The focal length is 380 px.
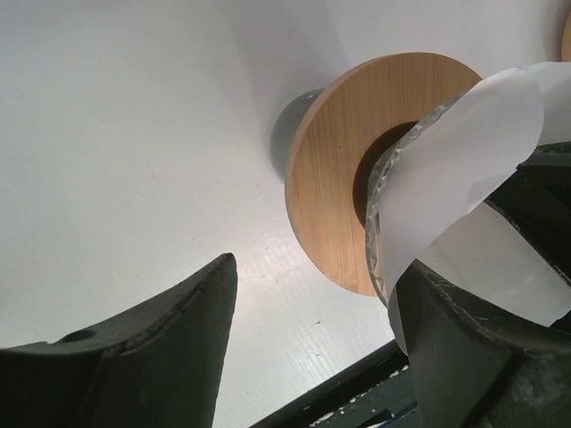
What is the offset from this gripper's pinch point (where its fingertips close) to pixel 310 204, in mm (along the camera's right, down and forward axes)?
(0, -22, 22)

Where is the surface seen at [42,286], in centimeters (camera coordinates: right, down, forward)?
(-17.7, 5.3, 29.6)

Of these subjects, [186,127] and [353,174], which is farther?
[186,127]

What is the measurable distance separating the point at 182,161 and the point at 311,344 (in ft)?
0.69

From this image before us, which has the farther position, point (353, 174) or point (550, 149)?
point (353, 174)

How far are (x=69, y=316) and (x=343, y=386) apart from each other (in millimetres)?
268

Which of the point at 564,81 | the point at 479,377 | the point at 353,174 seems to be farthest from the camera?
the point at 353,174

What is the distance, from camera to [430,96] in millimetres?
168

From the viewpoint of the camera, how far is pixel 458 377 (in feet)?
0.26

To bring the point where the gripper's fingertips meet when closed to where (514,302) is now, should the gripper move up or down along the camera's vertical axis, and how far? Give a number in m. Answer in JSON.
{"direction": "down", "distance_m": 0.018}

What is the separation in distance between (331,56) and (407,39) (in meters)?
0.07

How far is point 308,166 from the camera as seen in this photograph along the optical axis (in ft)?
0.54

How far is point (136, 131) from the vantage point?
0.911 ft

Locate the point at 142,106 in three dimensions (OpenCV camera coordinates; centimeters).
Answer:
(-9.8, -7.4, 27.4)

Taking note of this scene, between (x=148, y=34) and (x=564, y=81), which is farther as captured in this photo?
(x=148, y=34)

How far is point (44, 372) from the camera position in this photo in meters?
0.05

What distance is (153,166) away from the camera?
28.7cm

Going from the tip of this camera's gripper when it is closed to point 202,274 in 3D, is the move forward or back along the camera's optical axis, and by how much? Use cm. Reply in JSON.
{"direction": "back", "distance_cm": 2.8}

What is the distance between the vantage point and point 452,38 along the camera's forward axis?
0.31m

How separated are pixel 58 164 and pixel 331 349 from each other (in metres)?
0.28

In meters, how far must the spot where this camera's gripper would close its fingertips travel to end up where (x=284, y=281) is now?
0.20

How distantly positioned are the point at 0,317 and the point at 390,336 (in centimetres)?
33.6

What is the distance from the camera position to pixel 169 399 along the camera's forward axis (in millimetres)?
84

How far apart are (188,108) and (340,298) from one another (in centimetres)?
21.4

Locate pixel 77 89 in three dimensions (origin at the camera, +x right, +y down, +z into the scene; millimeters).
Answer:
(-135, -81, 262)

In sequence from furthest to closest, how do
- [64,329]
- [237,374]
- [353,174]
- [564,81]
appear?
1. [237,374]
2. [64,329]
3. [353,174]
4. [564,81]

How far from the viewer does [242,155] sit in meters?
0.30
